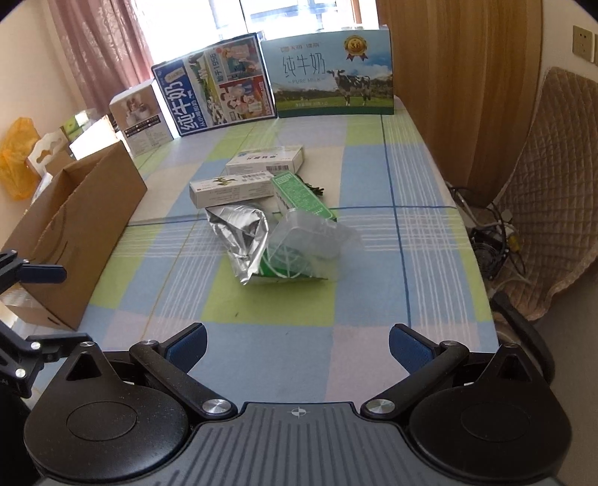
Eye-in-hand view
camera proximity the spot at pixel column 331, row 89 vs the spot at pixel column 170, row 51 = The spot at pixel column 331, row 89
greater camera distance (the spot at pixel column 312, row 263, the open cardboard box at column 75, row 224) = The open cardboard box at column 75, row 224
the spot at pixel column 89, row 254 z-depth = 35.2 centimeters
